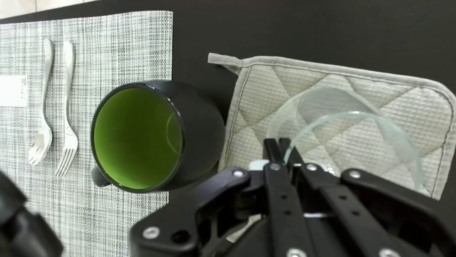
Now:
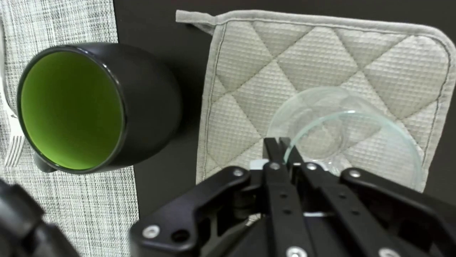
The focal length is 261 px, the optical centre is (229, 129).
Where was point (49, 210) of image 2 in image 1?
[85, 220]
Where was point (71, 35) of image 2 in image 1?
[132, 67]
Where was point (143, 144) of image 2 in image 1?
[192, 171]
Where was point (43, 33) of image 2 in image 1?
[108, 63]
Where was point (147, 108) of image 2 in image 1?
[199, 141]
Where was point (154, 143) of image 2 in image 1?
[199, 171]
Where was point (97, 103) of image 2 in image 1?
[149, 129]
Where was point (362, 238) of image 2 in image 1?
on the gripper
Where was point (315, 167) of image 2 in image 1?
on the gripper
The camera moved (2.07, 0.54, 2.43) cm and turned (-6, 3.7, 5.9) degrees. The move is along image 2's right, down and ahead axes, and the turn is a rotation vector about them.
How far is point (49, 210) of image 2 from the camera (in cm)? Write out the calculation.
Match in image 1: (85, 220)
Lens distortion: small
Corrected for the turn = (85, 220) rotated by (6, -3.7, -5.9) degrees = (77, 208)
Disparity in x = 77 − 49 = 28 px
Pixels from centre = 77 − 229 = -152 px
Depth = (focal length × move right − pixels from centre × move ahead) ÷ disparity = (261 × 2.07 − (-152) × 2.43) ÷ 28 = (540.27 − (-369.36)) ÷ 28 = 909.63 ÷ 28 = 32.5 cm
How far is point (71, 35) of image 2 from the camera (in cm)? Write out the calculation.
Match in image 1: (132, 67)
Lens distortion: small
Corrected for the turn = (132, 67) rotated by (6, -3.7, -5.9) degrees = (101, 47)
Disparity in x = 101 − 71 = 30 px
Pixels from centre = 101 − 229 = -128 px
Depth = (focal length × move right − pixels from centre × move ahead) ÷ disparity = (261 × 2.07 − (-128) × 2.43) ÷ 30 = (540.27 − (-311.04)) ÷ 30 = 851.31 ÷ 30 = 28.4 cm
